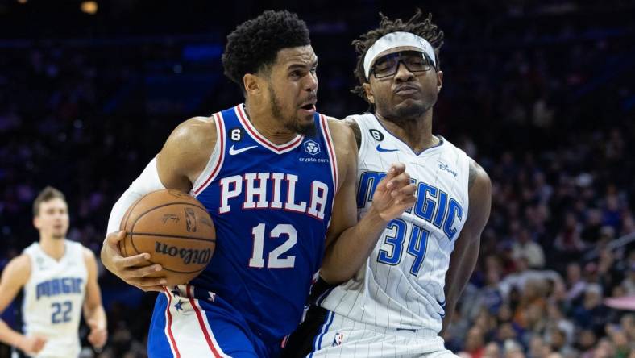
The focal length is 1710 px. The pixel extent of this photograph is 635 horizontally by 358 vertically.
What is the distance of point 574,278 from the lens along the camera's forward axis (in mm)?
20297

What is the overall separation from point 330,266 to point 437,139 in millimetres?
1250

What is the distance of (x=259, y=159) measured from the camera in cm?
683

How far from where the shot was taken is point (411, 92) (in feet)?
25.1

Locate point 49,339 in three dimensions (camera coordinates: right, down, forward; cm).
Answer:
(-226, 136, 1443)

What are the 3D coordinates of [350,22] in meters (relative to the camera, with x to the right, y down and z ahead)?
(0.74, -3.46, 37.97)

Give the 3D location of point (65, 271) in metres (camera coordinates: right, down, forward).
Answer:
(-2.16, 0.79, 14.70)

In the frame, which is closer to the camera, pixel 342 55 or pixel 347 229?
pixel 347 229

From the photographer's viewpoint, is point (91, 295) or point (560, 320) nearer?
point (91, 295)

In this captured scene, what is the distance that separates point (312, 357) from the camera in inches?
279

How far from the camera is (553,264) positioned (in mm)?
22141

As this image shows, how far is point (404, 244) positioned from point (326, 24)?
3097cm

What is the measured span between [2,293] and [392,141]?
7.32 metres

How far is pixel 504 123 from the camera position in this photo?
31.3 metres

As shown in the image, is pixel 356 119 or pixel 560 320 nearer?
pixel 356 119

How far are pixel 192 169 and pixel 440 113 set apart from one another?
1043 inches

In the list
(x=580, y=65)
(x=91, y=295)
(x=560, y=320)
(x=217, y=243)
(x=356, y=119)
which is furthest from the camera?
(x=580, y=65)

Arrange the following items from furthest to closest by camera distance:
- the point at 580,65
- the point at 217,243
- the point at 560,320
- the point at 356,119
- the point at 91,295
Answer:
the point at 580,65, the point at 560,320, the point at 91,295, the point at 356,119, the point at 217,243

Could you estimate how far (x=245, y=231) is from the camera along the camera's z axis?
6.68 metres

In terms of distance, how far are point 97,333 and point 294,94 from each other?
7.41m

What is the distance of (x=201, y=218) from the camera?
6.45 meters

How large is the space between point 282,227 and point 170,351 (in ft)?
2.15

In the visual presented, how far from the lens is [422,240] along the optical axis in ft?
24.2
